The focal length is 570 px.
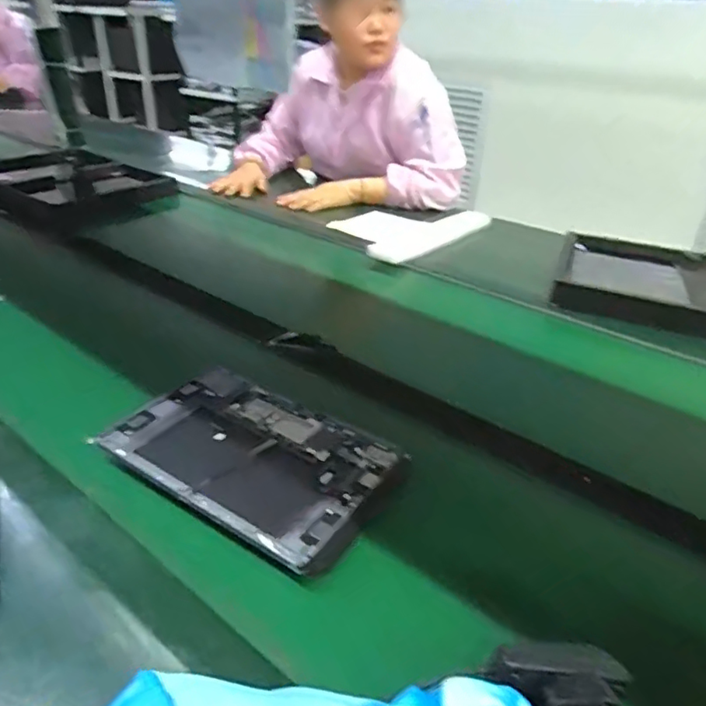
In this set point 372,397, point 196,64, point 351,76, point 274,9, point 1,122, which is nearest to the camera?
point 372,397

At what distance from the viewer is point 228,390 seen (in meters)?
0.631

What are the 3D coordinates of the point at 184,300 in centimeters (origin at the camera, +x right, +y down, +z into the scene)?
(-30.1, -9.4, 102.5)

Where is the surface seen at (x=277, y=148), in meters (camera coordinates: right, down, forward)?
(-0.204, -0.549, 1.544)

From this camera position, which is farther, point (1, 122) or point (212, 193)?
point (1, 122)

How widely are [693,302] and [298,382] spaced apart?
0.588 metres

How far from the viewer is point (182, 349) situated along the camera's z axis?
102.3cm

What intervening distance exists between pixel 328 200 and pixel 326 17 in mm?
399

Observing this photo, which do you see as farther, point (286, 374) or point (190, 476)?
point (286, 374)

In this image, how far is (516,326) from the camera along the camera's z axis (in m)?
0.930

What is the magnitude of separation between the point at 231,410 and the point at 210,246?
0.777 metres

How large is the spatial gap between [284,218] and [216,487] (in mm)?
835

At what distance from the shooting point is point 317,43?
142.1cm

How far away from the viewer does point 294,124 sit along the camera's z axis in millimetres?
1486

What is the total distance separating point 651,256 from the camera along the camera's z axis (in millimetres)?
1110

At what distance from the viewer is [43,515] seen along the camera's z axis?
19.76 inches

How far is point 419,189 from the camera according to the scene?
1326 mm

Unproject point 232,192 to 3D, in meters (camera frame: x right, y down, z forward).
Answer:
(-0.290, -0.385, 1.378)

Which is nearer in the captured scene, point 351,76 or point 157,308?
point 157,308

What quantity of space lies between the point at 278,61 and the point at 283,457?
888 mm

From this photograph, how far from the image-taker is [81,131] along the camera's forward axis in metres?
1.687

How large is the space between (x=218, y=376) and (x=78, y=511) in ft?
0.670

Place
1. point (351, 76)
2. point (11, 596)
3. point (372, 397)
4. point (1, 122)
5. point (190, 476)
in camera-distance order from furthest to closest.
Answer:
point (1, 122) > point (351, 76) > point (372, 397) > point (190, 476) > point (11, 596)
